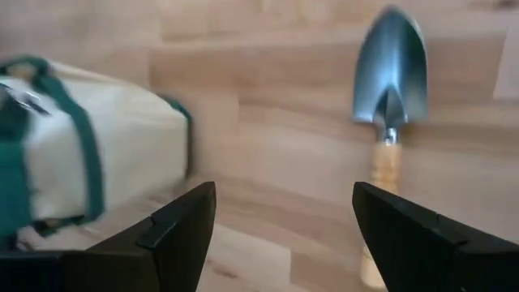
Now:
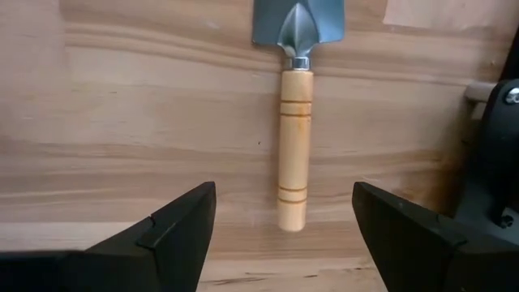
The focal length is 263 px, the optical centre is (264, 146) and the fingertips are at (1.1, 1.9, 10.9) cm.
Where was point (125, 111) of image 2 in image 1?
[263, 162]
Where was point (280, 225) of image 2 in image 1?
[362, 277]
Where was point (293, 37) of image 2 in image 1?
[384, 116]
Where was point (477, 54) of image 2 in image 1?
out of view
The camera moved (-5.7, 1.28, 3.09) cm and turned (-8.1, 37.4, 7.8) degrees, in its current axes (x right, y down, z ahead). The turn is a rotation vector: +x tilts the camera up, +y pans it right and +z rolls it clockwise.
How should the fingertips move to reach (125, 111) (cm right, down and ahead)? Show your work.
Same point in image 1: (263, 162)
Lens distortion: small
With the camera's turn undone = (263, 162) rotated by (8.1, -37.4, -7.8) degrees = (62, 137)
Shift in x = 62 - 125 = -63 px
Pixels from centre = 62 - 264 = -202 px
Depth = (focal length · move right - pixels from centre · move ahead) / shift = (263 · (-5.7) - (-202) · 3.09) / (-63) = (-1499.1 - (-624.18)) / (-63) = -874.92 / (-63) = 13.9 cm
Right of the camera = (x - centre x) · depth / focal length = (125 - 264) · 13.9 / 263 = -7.3 cm
Down from the camera = (y - centre y) · depth / focal length = (111 - 146) · 13.9 / 263 = -1.8 cm
Offset = (right, down, depth) - fingertips = (-7.3, -1.8, 13.9) - (1.1, 1.9, 10.9) = (-8.4, -3.7, 3.0) cm
Between the fingers? no
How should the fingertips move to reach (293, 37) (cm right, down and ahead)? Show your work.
Same point in image 1: (384, 116)
Lens distortion: small
With the camera's turn undone = (384, 116) rotated by (8.1, -37.4, -7.8) degrees = (197, 76)
Shift in x = 197 - 293 = -96 px
Pixels from centre = 197 - 264 = -67 px
Depth = (focal length · move right - pixels from centre · move ahead) / shift = (263 · (-5.7) - (-67) · 3.09) / (-96) = (-1499.1 - (-207.03)) / (-96) = -1292.07 / (-96) = 13.5 cm
Right of the camera = (x - centre x) · depth / focal length = (293 - 264) · 13.5 / 263 = 1.5 cm
Down from the camera = (y - centre y) · depth / focal length = (37 - 146) · 13.5 / 263 = -5.6 cm
Offset = (right, down, depth) - fingertips = (1.5, -5.6, 13.5) - (1.1, 1.9, 10.9) = (0.4, -7.5, 2.6) cm
Between the fingers? no
